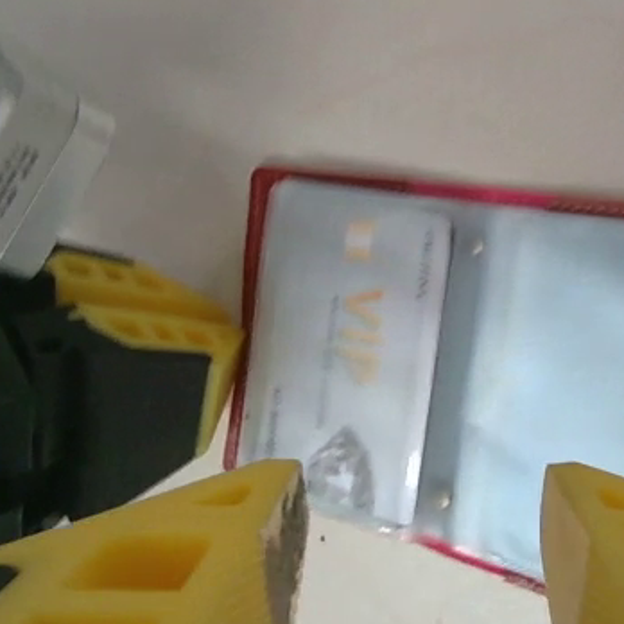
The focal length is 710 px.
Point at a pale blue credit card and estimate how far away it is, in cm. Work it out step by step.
Pixel: (355, 268)
Edges: (321, 503), (363, 196)
Apparent span = sqrt((363 - 321)**2 + (503 - 196)**2) = 310 px
Actual span ~ 9.1 cm
Depth = focal length * actual span / apparent span = 710 * 9.1 / 310 = 20.8 cm
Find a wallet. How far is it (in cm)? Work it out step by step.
Pixel: (456, 339)
Edges: (524, 581), (561, 194)
Apparent span = sqrt((561 - 524)**2 + (581 - 194)**2) = 389 px
Actual span ~ 10.3 cm
Depth = focal length * actual span / apparent span = 710 * 10.3 / 389 = 18.8 cm
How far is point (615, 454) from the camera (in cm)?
17.6
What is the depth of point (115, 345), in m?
0.175
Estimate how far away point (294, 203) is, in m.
0.222
